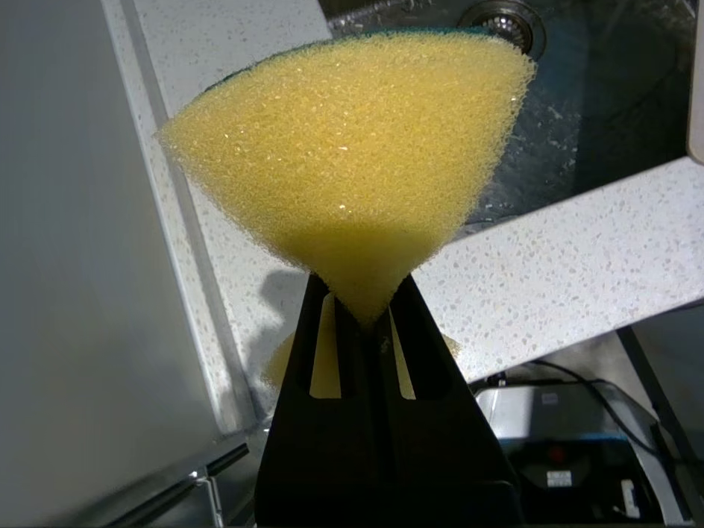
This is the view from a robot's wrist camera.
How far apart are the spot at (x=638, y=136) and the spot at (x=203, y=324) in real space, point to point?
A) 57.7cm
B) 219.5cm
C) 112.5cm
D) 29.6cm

A

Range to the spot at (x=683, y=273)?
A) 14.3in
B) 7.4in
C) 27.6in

A

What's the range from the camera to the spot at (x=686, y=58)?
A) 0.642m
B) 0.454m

A

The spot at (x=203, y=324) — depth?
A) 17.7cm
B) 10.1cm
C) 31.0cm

C

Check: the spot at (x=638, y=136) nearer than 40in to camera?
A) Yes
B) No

A

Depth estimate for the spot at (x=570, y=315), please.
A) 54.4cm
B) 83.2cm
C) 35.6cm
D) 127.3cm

C

